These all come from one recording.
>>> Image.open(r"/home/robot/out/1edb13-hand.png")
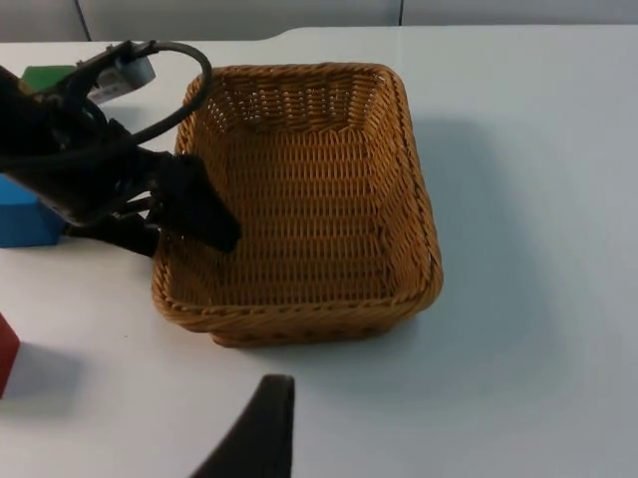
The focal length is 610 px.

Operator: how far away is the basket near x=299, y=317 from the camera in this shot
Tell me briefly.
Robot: I'd say 0.394 m.
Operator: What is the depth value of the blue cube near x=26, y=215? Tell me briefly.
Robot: It's about 0.494 m away.
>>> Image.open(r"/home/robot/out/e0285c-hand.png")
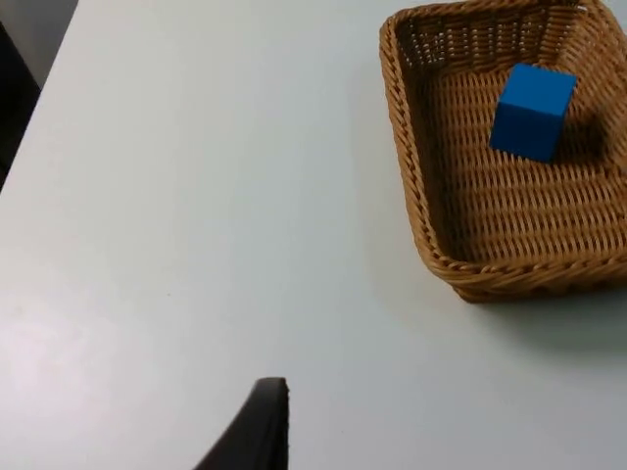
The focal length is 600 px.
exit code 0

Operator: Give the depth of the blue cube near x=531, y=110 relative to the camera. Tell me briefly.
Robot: I'd say 0.457 m.
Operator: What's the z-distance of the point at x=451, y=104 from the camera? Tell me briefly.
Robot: The depth is 0.544 m.
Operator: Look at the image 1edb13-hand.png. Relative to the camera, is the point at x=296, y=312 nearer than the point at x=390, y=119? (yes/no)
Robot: Yes
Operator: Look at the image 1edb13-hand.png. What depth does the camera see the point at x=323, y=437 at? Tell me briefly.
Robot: Depth: 0.405 m.
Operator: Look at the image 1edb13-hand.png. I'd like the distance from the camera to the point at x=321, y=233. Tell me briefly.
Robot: It's about 0.519 m away.
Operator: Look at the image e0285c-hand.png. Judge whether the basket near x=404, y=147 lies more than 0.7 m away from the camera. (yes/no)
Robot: No
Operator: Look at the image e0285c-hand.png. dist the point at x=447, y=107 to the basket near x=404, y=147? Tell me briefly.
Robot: I get 0.122 m.
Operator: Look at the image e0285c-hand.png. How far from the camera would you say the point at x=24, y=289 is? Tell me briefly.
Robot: Roughly 0.476 m.
